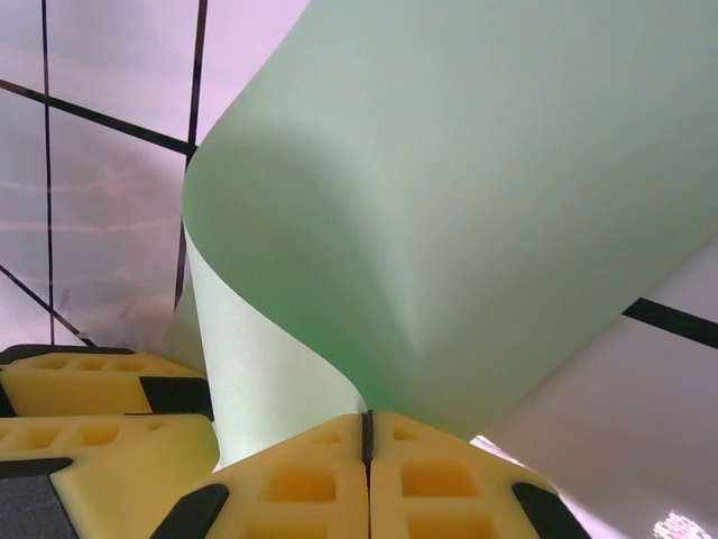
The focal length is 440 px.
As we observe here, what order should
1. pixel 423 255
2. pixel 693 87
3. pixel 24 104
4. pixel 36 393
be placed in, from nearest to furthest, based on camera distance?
pixel 693 87 → pixel 423 255 → pixel 36 393 → pixel 24 104

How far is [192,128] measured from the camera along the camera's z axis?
13.6 cm

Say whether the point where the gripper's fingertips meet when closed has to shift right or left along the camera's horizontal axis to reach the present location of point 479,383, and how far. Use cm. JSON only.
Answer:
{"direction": "right", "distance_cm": 2.4}

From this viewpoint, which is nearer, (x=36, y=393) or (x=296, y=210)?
(x=296, y=210)

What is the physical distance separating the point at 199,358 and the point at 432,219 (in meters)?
0.101

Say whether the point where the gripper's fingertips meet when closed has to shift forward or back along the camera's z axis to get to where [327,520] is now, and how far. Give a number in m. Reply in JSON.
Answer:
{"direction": "back", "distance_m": 0.037}

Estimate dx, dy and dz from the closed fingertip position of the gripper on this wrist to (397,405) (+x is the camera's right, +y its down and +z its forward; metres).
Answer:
(0.007, -0.003, 0.013)

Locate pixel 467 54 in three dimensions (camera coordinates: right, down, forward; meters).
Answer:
(0.021, -0.043, 0.086)

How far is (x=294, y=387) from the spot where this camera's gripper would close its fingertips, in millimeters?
22

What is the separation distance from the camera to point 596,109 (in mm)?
75

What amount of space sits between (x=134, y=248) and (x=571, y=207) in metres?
0.151

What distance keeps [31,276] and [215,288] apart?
0.586 feet

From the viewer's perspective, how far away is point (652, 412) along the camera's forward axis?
0.255ft

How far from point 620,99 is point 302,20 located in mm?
73

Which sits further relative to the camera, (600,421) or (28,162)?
(28,162)

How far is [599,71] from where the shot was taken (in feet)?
0.243

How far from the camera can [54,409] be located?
0.136 meters

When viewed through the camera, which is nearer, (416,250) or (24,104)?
(416,250)

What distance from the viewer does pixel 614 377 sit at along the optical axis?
80 mm

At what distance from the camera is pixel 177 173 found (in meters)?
0.144

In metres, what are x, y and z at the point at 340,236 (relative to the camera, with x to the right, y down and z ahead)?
(-0.004, -0.009, 0.105)

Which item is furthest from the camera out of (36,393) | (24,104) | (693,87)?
(24,104)

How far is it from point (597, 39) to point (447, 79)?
27mm

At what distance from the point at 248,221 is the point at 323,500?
0.071 meters

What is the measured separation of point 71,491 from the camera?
3.70 inches

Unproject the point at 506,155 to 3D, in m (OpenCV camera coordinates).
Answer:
(0.028, -0.023, 0.085)

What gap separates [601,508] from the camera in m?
0.085
